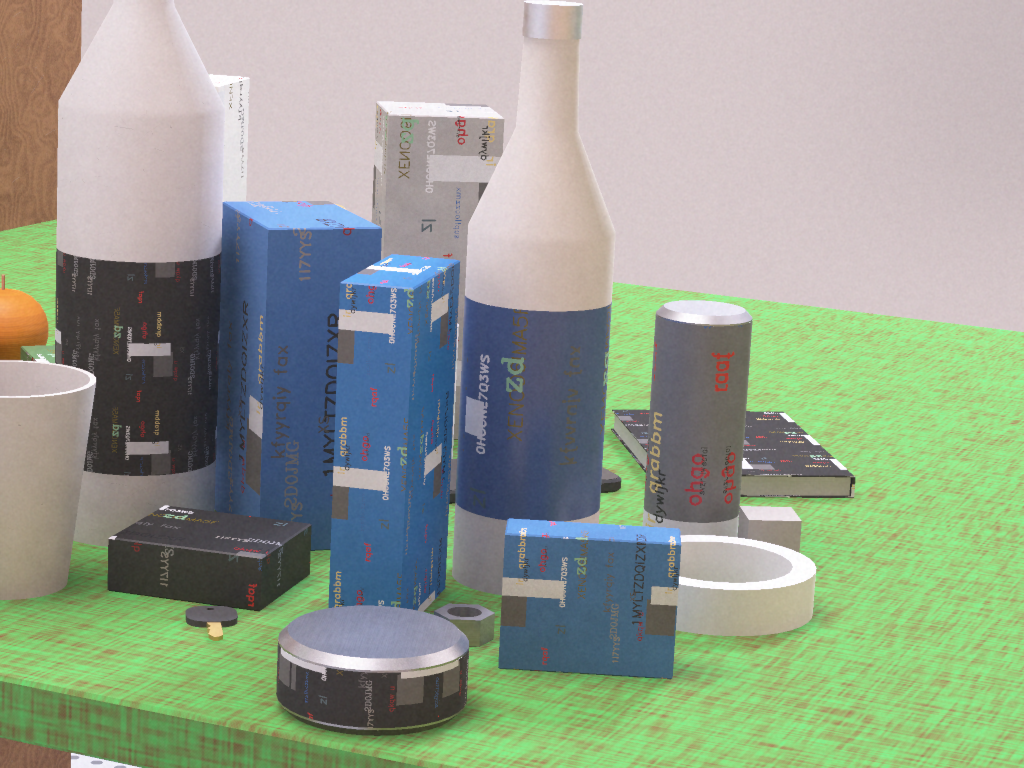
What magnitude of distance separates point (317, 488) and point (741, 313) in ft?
0.816

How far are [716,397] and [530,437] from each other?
13.8 centimetres

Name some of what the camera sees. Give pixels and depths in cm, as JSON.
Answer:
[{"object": "key", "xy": [212, 619], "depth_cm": 127.4}, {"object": "nut", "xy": [470, 621], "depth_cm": 125.9}]

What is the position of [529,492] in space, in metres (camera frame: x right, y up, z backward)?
(0.009, -0.055, -1.335)

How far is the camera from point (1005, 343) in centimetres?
209.5

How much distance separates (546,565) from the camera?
122.0cm

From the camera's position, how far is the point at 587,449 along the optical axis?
134.4 centimetres

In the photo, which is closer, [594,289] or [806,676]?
[806,676]

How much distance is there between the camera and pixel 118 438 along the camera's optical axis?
1387 millimetres

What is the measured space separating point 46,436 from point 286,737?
0.769 feet

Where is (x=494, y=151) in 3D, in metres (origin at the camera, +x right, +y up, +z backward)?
(-0.011, 0.146, -1.642)

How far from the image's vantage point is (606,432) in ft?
5.644

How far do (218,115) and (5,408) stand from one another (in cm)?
21.2

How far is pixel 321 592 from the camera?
133.8 centimetres

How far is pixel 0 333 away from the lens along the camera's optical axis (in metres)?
1.774

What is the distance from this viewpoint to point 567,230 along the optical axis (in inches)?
51.62

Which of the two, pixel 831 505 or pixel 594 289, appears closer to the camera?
pixel 594 289

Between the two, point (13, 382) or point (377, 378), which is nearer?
point (377, 378)
